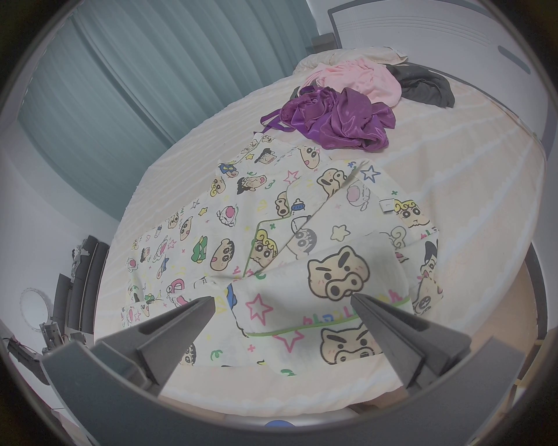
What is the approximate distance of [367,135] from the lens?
0.183 m

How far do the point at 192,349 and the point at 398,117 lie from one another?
1.799 feet

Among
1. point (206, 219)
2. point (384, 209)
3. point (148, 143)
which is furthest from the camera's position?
point (148, 143)

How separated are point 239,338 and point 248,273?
7.4 cm

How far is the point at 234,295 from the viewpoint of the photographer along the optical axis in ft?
0.460

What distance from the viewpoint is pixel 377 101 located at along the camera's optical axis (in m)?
0.237

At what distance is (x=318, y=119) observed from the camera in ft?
0.816

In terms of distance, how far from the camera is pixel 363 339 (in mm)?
89

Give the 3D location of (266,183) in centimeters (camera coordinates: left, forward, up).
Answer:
(2.0, 25.3, 6.7)

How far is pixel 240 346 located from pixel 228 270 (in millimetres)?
94

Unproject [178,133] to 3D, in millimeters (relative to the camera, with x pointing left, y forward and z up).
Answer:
(968, 1153, 865)

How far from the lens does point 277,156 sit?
0.277 m

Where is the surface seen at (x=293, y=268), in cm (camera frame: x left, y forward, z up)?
(-1.4, 13.3, -4.1)

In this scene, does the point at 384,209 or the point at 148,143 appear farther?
the point at 148,143

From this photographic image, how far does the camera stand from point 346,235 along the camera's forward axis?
162 millimetres

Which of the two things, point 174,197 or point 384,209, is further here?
point 174,197

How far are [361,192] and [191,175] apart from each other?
0.467 m

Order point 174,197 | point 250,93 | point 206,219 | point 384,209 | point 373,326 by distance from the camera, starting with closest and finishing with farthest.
point 373,326
point 384,209
point 206,219
point 174,197
point 250,93

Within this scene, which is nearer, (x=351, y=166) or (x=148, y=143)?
(x=351, y=166)

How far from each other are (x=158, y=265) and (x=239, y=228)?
21.8cm

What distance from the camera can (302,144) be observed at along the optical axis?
281 millimetres

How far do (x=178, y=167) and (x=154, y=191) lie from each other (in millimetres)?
154

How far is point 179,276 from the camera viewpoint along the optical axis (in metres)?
0.221
